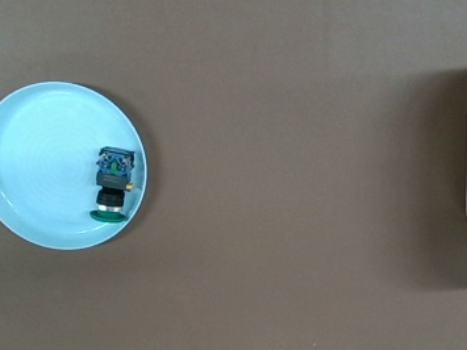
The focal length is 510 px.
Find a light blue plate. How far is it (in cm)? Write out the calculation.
Pixel: (44, 134)
Edges: (60, 82), (60, 249)
Size in pixels = 249 - 82 = 167 px
Real size ≈ 18.4 cm
Depth = focal length × real size / size in pixels = 510 × 18.4 / 167 = 56.2 cm
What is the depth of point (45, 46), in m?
0.537
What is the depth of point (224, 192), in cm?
57.6
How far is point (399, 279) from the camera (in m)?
0.603
